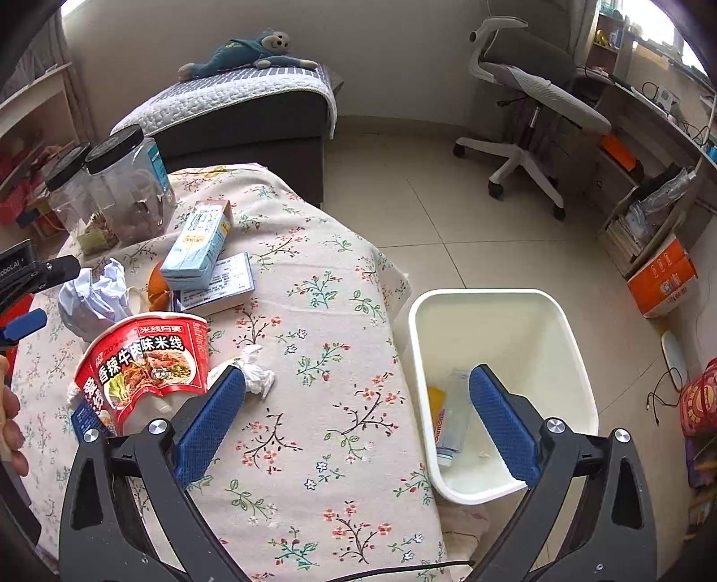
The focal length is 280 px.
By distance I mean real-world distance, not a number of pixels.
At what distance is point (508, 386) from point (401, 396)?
27.0cm

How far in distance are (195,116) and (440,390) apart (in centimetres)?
72.3

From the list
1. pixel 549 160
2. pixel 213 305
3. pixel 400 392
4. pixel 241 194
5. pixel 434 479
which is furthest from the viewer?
pixel 549 160

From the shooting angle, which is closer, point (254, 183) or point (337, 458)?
point (337, 458)

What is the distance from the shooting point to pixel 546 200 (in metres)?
0.975

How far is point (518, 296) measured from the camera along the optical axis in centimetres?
30.6

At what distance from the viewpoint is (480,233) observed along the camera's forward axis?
780mm

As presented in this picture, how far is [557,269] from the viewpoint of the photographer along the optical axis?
2.381 feet

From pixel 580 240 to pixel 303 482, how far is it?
3.980ft

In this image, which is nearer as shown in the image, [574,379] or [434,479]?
[434,479]

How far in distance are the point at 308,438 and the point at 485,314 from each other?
24.7cm

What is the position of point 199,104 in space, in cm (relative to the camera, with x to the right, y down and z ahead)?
(-33.8, -40.1, 41.2)

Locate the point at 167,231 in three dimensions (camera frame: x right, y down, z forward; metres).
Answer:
(-0.277, -0.089, 0.325)

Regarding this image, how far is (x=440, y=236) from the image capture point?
29.49 inches

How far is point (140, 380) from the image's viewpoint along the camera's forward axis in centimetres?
14.5

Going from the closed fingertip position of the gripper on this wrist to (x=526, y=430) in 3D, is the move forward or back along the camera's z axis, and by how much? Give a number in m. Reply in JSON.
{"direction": "back", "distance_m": 0.065}

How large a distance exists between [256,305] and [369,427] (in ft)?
0.529

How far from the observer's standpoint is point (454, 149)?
3.600 feet

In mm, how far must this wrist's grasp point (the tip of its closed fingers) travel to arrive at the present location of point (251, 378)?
119

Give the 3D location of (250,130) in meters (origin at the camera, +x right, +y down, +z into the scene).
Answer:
(-0.234, -0.350, 0.489)

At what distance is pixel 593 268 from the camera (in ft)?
2.485

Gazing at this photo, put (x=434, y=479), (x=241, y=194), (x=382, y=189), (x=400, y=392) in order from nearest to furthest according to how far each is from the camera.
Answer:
(x=434, y=479) < (x=400, y=392) < (x=241, y=194) < (x=382, y=189)

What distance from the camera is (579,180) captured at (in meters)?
1.048

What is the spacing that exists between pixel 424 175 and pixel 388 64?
554 millimetres

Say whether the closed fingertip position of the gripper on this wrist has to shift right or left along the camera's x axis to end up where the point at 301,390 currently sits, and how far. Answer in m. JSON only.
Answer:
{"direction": "left", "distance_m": 0.050}

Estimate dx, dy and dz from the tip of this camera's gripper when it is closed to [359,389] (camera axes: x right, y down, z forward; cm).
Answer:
(-0.1, 4.7, 10.0)
